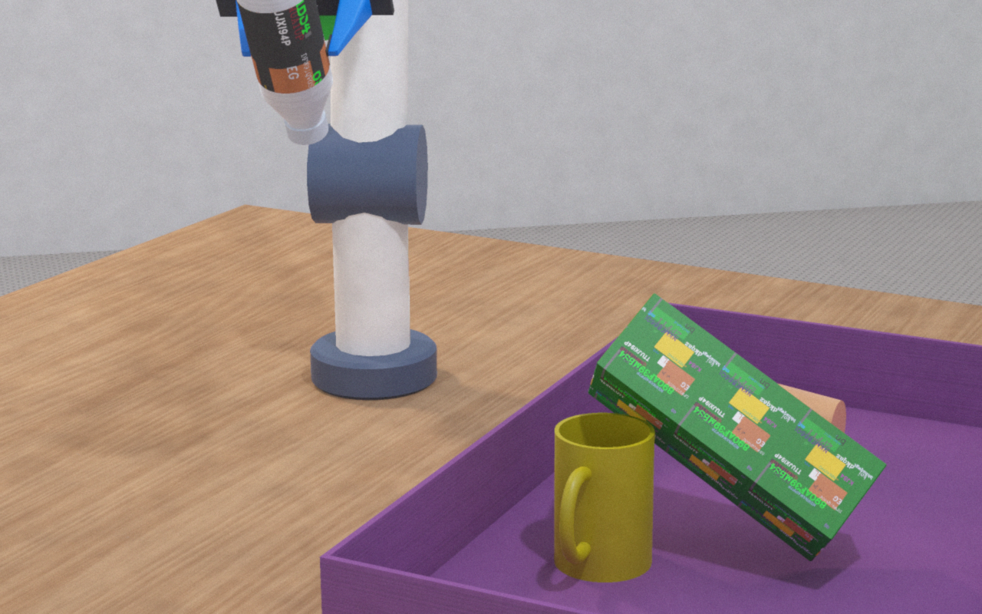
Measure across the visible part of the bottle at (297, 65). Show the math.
Real size ≈ 5.1 cm
Endpoints: (256, 76), (328, 58)
Size in pixels = √((328 - 256)² + (76 - 58)²) = 74 px
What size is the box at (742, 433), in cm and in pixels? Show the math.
Real size ≈ 20.1 cm
Endpoints: (616, 338), (850, 514)
Size in pixels = √((850 - 616)² + (514 - 338)²) = 293 px
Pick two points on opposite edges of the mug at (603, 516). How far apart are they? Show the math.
Real size ≈ 12.2 cm
Endpoints: (603, 582), (604, 413)
Size in pixels = √((604 - 603)² + (582 - 413)²) = 169 px
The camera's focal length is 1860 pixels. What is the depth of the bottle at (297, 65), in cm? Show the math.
Distance from the camera = focal length × real size / size in pixels = 1860 × 5.1 / 74 = 128.2 cm
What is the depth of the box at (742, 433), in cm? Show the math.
Distance from the camera = focal length × real size / size in pixels = 1860 × 20.1 / 293 = 127.6 cm
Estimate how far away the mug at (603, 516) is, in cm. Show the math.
Distance from the camera = focal length × real size / size in pixels = 1860 × 12.2 / 169 = 134.3 cm
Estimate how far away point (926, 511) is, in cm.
141.8
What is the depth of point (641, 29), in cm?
484.5
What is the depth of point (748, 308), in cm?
191.8
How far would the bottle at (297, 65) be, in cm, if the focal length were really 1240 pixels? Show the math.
Distance from the camera = focal length × real size / size in pixels = 1240 × 5.1 / 74 = 85.5 cm
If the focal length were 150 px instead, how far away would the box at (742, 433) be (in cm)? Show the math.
Distance from the camera = focal length × real size / size in pixels = 150 × 20.1 / 293 = 10.3 cm
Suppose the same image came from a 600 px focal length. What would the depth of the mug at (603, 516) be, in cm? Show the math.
Distance from the camera = focal length × real size / size in pixels = 600 × 12.2 / 169 = 43.3 cm
